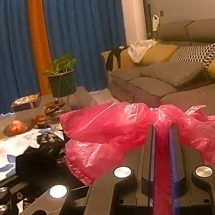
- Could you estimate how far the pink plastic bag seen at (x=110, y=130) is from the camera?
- 0.14m
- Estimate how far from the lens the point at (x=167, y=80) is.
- 1.65m
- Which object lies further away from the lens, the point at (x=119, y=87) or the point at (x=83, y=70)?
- the point at (x=83, y=70)
